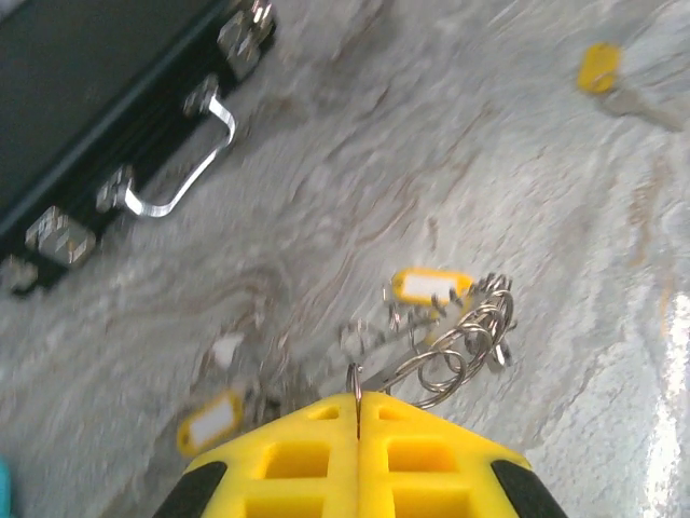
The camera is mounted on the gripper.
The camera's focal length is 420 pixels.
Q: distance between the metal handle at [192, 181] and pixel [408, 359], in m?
0.206 metres
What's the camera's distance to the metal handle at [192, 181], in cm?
31.8 centimetres
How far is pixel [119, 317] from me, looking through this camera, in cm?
28.9 centimetres
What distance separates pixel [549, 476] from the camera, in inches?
8.0 inches
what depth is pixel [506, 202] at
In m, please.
0.267 metres
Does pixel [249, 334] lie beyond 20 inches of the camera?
No
